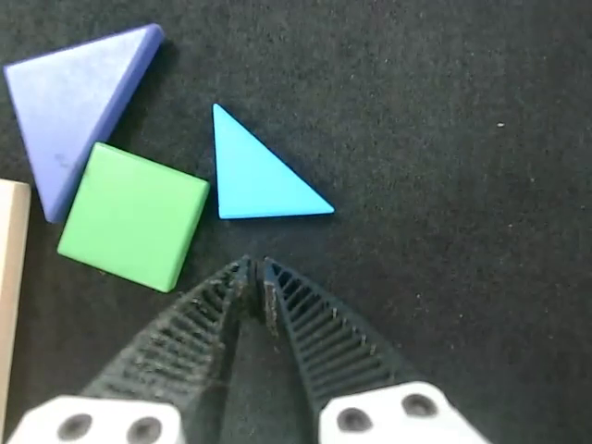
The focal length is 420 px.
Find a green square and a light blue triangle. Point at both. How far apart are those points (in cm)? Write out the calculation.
Green square: pixel (134, 217), depth ≈ 13.1 cm
Light blue triangle: pixel (254, 177), depth ≈ 12.8 cm
Gap across the image ≈ 4.0 cm
Depth gap = 13.1 − 12.8 = 0.3 cm
Distance = √(gap across the image² + depth gap²) = √(4.0² + 0.3²) = 4.0 cm
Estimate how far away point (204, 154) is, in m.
0.137
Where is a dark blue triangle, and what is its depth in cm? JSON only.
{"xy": [75, 88], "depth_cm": 12.9}
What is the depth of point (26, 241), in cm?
13.8
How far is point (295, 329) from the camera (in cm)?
10.0
